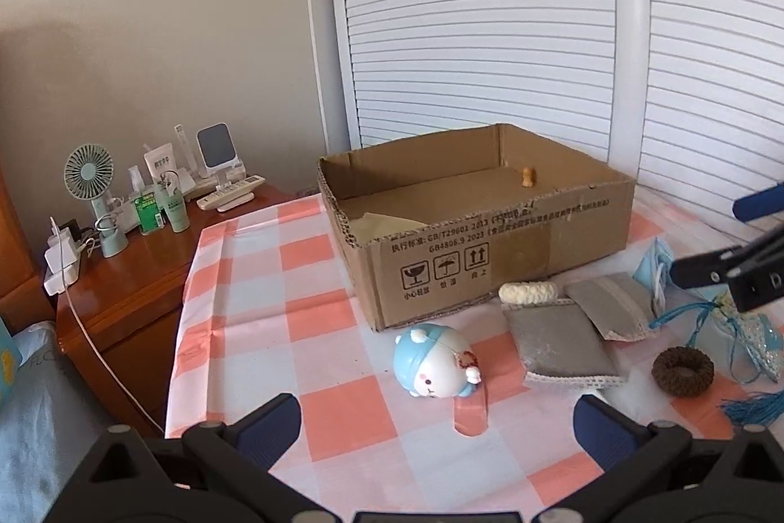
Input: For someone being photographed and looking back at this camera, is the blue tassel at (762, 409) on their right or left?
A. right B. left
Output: B
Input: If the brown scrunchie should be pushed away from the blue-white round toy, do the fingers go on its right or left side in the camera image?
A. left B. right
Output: A
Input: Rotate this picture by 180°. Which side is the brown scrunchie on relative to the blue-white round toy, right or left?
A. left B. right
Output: A
